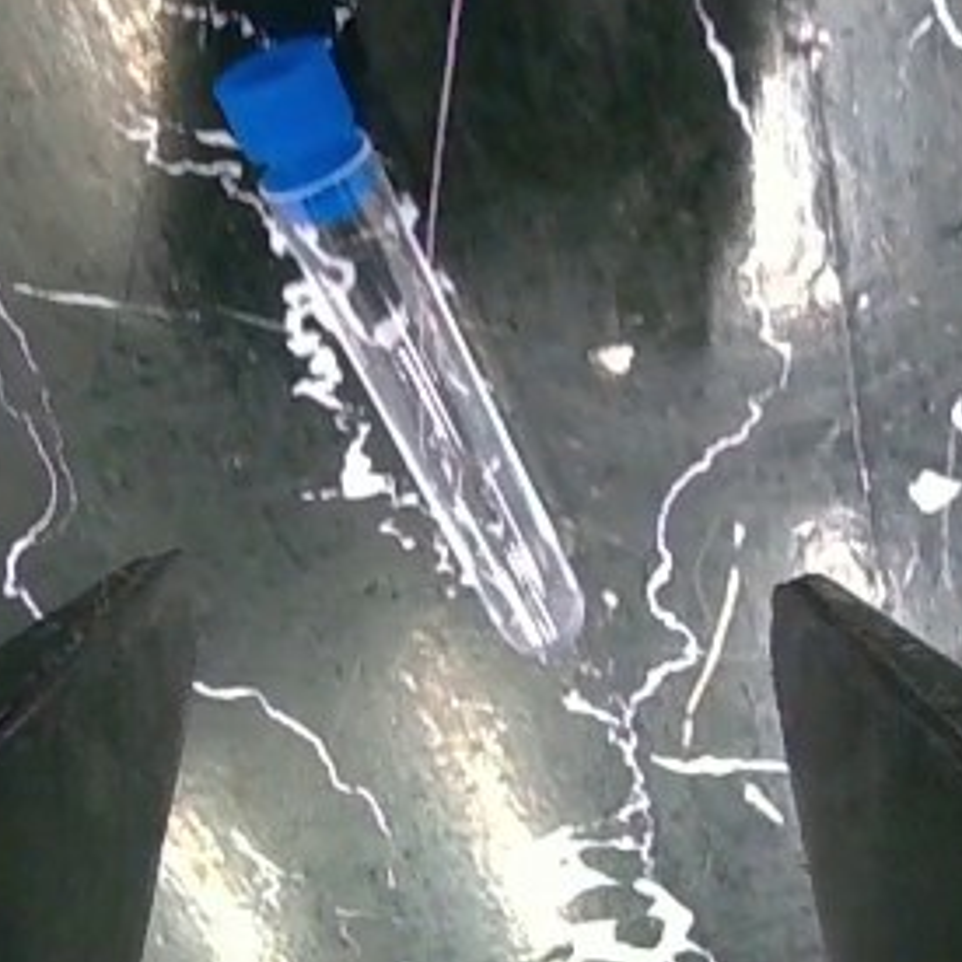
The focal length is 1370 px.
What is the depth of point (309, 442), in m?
0.17
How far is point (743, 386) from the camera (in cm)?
17.2
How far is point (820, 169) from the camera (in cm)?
15.6
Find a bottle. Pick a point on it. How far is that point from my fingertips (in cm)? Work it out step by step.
Where the fingertips would meet: pixel (491, 592), depth ≈ 14.9 cm
Bottle: pixel (288, 113), depth ≈ 13.8 cm
Forward = object depth - fingertip depth = 13.8 - 14.9 = -1.1 cm
Right of the fingertips ≈ -2.0 cm
Down from the fingertips ≈ -5.0 cm
Distance = sqrt(forward^2 + right^2 + down^2) = sqrt((-1.1)^2 + (-2.0)^2 + (-5.0)^2) = 5.5 cm
